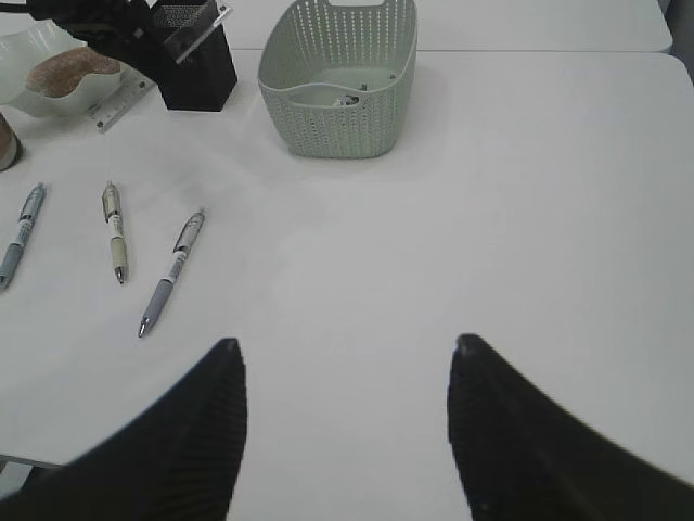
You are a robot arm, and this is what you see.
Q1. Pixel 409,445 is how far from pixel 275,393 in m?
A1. 0.107 metres

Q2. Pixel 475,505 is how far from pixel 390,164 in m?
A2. 0.482 metres

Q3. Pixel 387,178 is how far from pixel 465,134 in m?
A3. 0.108 metres

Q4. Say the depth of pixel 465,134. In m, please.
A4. 0.586 metres

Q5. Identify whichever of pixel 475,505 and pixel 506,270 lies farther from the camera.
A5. pixel 506,270

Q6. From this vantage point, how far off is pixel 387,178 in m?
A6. 0.551 metres

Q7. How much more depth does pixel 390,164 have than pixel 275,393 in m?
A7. 0.159 metres

